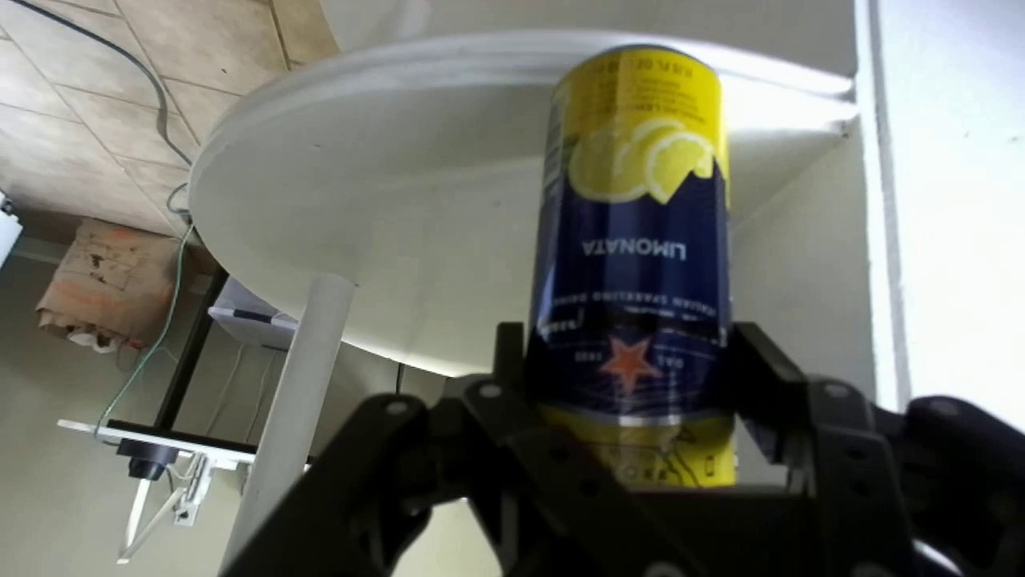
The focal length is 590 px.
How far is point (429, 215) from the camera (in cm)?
31.2
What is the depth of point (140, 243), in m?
2.296
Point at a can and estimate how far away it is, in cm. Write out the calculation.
Location: (636, 216)
Edge pixels: (534, 269), (728, 265)
Apparent size = √((728 − 534)² + (269 − 265)²) = 194 px
Physical size ≈ 5.1 cm
Distance = focal length × physical size / apparent size = 590 × 5.1 / 194 = 15.5 cm
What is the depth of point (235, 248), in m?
0.402
